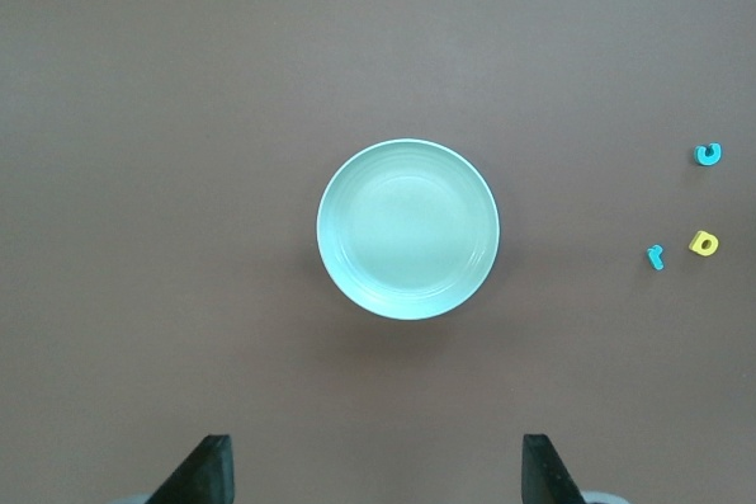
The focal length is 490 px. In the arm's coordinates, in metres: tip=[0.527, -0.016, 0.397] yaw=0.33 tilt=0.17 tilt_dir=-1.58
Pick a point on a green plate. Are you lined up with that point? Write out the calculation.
Green plate: at (406, 227)
Going straight down, the gripper lands at: (420, 225)
Gap right in the image: about -0.016 m
Gap up in the image: about -0.002 m
Image right, in the arm's axes = (cos(yaw), sin(yaw)) = (cos(0.33), sin(0.33)) = (0.946, 0.324)
Image up, in the arm's axes = (-sin(yaw), cos(yaw)) = (-0.324, 0.946)
Move = gap right * image right + gap up * image up = -0.016 * (0.946, 0.324) + (-0.002) * (-0.324, 0.946) = (-0.014, -0.007) m
Target = tip + move = (0.527, -0.016) + (-0.014, -0.007) = (0.513, -0.023) m
Length of the move = sqrt((-0.014)^2 + (-0.007)^2) = 0.016 m
Lined up (within 0.02 m)? 0.016 < 0.02, so yes
